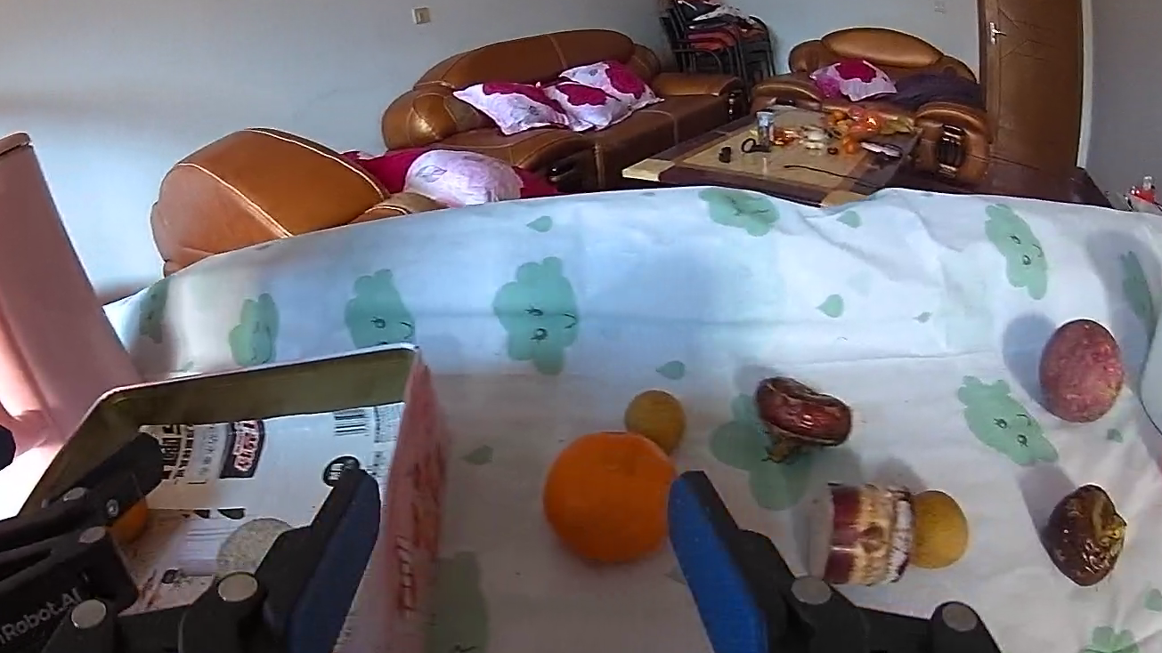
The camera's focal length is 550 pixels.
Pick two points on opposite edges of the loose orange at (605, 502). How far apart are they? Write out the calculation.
True size ~ 4.6 cm
Opposite edges: (598, 564), (615, 431)
Size in pixels = sqrt((615 - 598)**2 + (564 - 431)**2) = 134 px
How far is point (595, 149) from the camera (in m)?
2.219
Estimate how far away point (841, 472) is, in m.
0.188
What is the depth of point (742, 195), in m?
0.290
